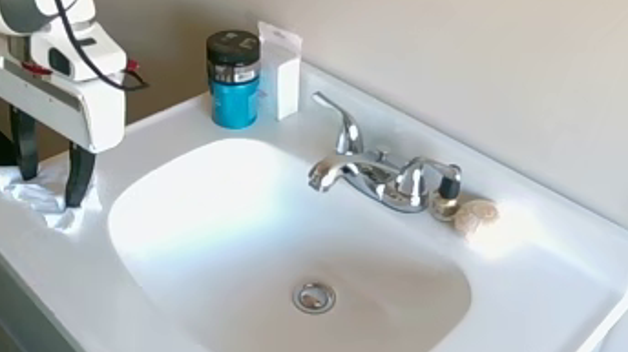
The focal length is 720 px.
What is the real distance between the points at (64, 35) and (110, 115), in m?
0.09
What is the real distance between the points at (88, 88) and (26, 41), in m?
0.08
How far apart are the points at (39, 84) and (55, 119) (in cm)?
4.3
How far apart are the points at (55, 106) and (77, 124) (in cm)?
3.8
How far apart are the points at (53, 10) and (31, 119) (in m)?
0.22
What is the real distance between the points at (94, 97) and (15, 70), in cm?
14.0
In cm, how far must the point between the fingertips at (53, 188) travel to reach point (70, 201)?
4.9
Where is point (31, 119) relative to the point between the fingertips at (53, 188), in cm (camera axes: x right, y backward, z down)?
-2.1, 1.3, -8.1
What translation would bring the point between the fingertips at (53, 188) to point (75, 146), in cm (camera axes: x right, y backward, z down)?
4.7, 7.4, -5.0
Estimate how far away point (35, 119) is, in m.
0.84
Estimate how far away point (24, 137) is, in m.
0.83
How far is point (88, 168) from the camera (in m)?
0.80
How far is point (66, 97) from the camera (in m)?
0.75
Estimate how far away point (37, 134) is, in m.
0.85
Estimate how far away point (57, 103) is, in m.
0.76
